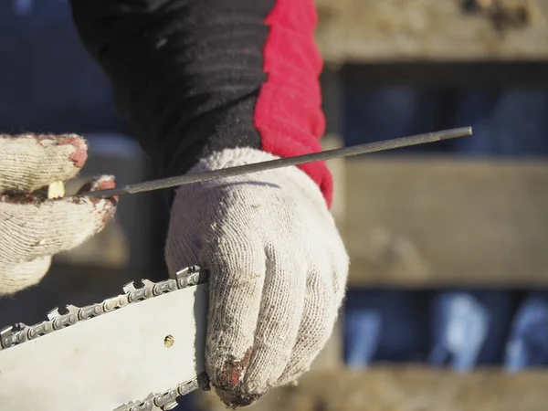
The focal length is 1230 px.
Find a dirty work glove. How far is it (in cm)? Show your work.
Position in the image: (259, 272)
Edge pixels: (245, 148), (274, 387)
Span in the image = √((274 - 245)² + (387 - 148)²) = 241 px
True span ≈ 13.5 cm
Distance = focal length · true span / span in the image = 1230 · 13.5 / 241 = 68.9 cm
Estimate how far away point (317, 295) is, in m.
0.69
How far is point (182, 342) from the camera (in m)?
0.68
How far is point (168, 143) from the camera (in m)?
0.80
